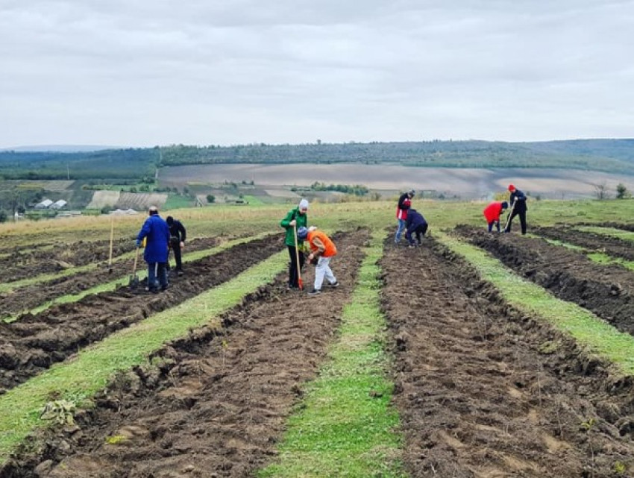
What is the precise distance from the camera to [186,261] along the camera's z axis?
28.9 m

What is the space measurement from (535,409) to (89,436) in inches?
234

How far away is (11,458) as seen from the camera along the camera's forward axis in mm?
8977

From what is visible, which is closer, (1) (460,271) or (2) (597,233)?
(1) (460,271)

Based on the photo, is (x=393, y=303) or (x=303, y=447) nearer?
(x=303, y=447)

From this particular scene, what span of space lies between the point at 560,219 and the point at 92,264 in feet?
93.5

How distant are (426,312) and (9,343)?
874 cm

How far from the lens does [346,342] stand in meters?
14.4

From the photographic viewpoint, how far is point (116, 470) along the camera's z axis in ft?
28.2

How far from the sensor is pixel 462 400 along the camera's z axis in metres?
10.2

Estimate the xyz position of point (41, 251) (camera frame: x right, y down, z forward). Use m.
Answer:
(-13.85, 0.64, 38.38)

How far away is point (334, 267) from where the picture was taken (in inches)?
997

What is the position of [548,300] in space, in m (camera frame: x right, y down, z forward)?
(5.62, 1.48, 18.52)

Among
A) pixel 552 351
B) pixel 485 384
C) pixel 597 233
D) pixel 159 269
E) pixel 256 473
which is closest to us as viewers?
pixel 256 473

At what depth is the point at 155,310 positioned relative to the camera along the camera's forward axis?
19266 mm

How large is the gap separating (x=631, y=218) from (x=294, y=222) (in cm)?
3161

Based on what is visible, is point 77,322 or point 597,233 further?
point 597,233

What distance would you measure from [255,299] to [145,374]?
7.84 metres

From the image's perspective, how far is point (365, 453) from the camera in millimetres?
8594

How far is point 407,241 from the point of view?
3375cm

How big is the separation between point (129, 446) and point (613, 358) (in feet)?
25.5

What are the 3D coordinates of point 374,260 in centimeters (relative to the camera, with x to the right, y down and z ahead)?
(214, 80, 2820)

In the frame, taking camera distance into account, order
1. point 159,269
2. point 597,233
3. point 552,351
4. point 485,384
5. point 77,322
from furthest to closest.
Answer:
point 597,233 → point 159,269 → point 77,322 → point 552,351 → point 485,384
